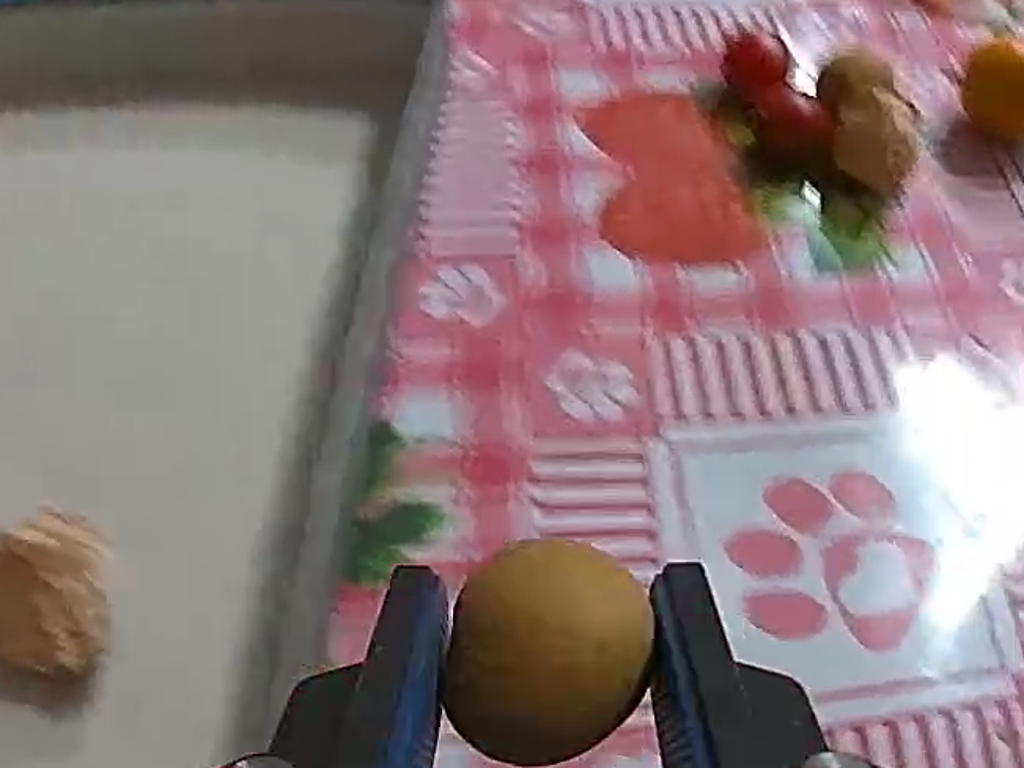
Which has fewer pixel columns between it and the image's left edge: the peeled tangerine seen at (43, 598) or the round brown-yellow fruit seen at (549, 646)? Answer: the peeled tangerine
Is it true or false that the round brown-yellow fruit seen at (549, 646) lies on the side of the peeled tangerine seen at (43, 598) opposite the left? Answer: true
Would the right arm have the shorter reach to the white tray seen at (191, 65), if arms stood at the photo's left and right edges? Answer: no
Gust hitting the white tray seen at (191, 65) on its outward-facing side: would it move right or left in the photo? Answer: right
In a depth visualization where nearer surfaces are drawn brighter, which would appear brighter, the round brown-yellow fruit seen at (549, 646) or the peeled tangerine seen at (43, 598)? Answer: the round brown-yellow fruit
